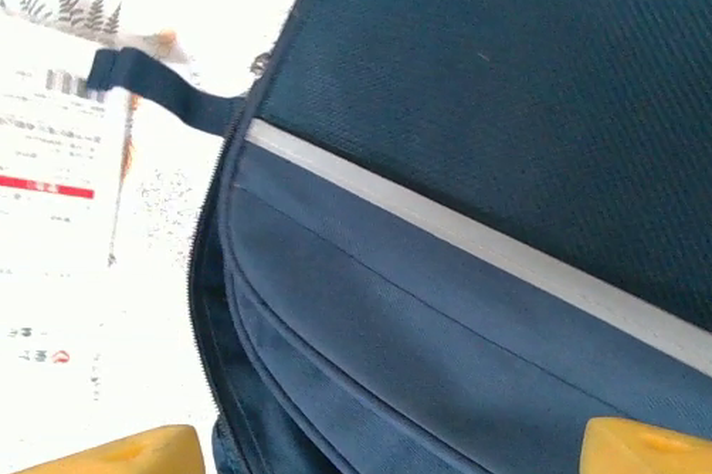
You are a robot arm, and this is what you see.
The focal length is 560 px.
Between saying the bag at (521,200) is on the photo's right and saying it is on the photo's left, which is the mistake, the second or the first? the second
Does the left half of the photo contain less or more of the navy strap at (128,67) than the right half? more
